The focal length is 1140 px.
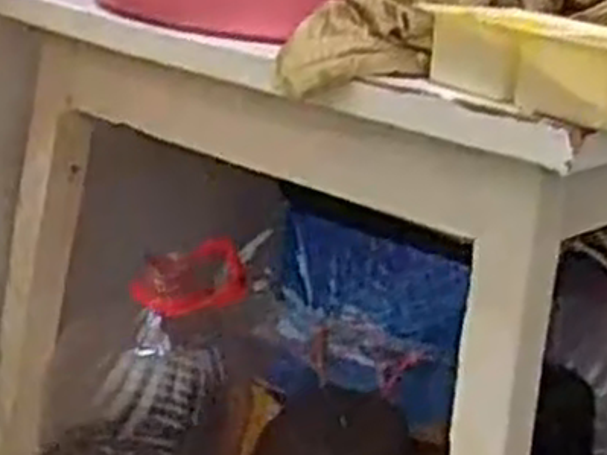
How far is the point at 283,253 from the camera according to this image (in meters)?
1.39

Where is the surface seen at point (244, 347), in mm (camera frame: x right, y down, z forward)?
(-75, 151, 1416)

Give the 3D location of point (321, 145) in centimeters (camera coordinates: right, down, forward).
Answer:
(1.6, -7.2, 101.2)

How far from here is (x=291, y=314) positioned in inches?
55.25

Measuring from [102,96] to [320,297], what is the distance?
1.288 ft

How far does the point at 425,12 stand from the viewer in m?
0.87

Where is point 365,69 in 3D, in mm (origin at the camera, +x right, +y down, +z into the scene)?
(46, -118, 865)

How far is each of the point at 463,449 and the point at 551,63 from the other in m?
0.32

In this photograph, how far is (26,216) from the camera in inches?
48.36

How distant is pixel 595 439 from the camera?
1.33 meters

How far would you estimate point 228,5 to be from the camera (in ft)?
3.22

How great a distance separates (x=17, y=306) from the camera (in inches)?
49.59

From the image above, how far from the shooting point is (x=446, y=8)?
861 mm

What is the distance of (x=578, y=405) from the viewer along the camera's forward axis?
1.29m

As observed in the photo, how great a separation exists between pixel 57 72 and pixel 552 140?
1.928 ft
